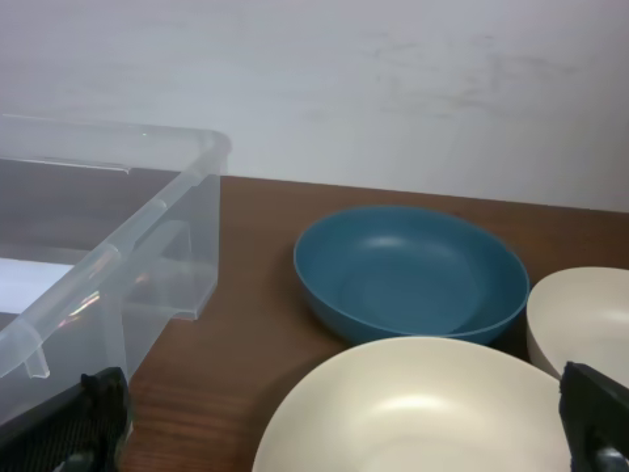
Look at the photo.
Input: Please report the distance between the lens and the point at (250, 346). A rough figure will do. Don't use digits.
Output: Thirty-four centimetres
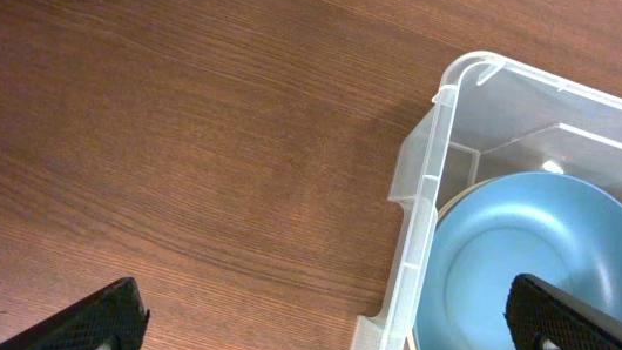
Input: Please report the distance between the lens and the point at (444, 266). A rough figure will do. Don't use digits.
Output: Thirty-one centimetres
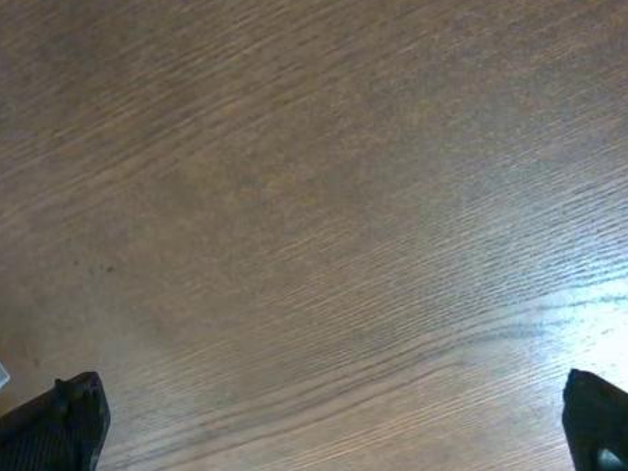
Input: Please report the distance between the lens and the point at (218, 433). A rough figure will do. Don't use digits.
Output: Twenty-eight centimetres
